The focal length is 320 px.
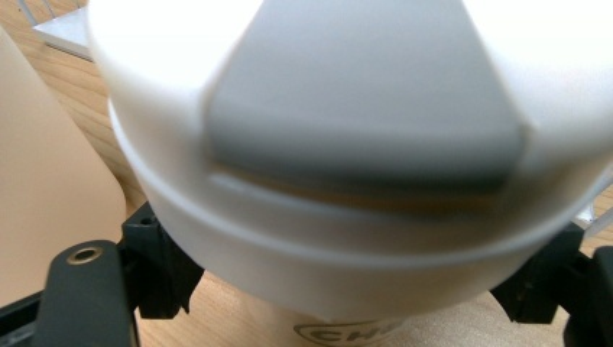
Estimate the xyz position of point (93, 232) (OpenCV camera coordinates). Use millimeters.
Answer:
(-86, 24, 127)

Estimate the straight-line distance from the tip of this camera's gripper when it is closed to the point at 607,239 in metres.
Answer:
0.142

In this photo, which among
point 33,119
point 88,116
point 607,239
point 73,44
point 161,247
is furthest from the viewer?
point 73,44

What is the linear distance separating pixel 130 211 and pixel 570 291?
0.169 meters

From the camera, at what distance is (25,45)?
264 millimetres

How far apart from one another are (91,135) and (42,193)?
10.7 cm

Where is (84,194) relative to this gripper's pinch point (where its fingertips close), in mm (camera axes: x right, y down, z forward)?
(-94, 2, 8)

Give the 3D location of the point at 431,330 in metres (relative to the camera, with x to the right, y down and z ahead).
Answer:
(0.049, 0.061, 0.122)

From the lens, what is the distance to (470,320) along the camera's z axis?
0.408ft

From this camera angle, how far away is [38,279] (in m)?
0.109

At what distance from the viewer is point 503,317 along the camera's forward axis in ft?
0.410

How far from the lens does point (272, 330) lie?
106 millimetres

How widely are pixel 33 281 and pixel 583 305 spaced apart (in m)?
0.161

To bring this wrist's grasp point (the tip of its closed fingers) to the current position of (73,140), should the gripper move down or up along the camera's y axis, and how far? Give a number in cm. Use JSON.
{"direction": "up", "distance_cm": 1.8}

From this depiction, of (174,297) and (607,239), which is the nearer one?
(174,297)

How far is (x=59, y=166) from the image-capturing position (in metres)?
0.107

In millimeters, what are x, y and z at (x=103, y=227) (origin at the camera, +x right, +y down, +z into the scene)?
(-85, 23, 132)

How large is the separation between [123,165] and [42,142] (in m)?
0.080

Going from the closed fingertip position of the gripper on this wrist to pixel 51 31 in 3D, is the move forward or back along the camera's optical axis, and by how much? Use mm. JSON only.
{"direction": "forward", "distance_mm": 137}

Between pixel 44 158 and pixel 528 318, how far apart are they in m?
0.145

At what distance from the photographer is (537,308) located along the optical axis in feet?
0.243

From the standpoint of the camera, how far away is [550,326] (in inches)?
4.14

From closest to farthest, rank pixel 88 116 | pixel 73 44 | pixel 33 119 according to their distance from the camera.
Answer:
1. pixel 33 119
2. pixel 88 116
3. pixel 73 44

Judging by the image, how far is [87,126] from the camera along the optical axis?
0.198 metres

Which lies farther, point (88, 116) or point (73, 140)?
point (88, 116)

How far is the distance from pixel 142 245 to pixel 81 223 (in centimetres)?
6.9

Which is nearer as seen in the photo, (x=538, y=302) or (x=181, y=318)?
(x=538, y=302)
